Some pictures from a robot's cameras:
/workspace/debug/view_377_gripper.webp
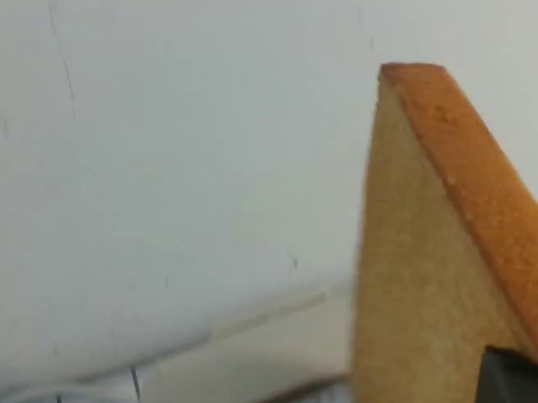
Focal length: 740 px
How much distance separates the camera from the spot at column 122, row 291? 46.1 cm
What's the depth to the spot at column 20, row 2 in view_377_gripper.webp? 34.5 cm
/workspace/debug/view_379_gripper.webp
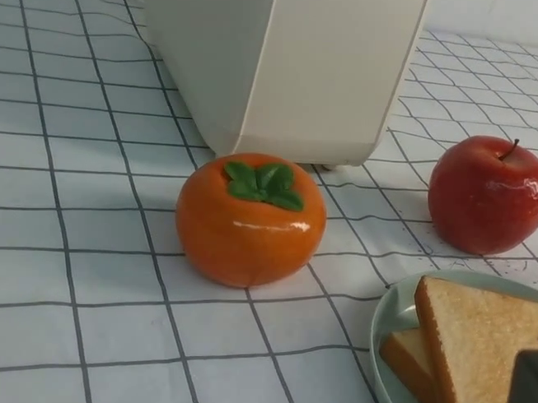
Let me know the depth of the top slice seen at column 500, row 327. 41.2 cm
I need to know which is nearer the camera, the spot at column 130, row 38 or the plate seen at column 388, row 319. the plate seen at column 388, row 319
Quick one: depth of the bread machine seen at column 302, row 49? 45.4 cm
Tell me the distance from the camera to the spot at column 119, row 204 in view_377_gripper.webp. 42.4 cm
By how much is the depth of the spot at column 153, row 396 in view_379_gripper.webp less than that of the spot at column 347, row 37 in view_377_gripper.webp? 6.5 cm
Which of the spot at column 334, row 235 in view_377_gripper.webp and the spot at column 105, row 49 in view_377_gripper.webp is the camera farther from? the spot at column 334, row 235 in view_377_gripper.webp
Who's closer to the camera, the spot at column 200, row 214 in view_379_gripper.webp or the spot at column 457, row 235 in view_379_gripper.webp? the spot at column 200, row 214 in view_379_gripper.webp
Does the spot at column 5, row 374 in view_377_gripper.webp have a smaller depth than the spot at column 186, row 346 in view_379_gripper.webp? nope
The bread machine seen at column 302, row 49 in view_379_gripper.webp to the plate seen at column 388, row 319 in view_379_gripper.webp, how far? 17.0 cm
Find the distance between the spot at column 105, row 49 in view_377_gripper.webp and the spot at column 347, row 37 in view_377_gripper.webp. 13.1 cm
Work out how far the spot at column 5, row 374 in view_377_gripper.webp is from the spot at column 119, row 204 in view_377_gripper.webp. 13.9 cm
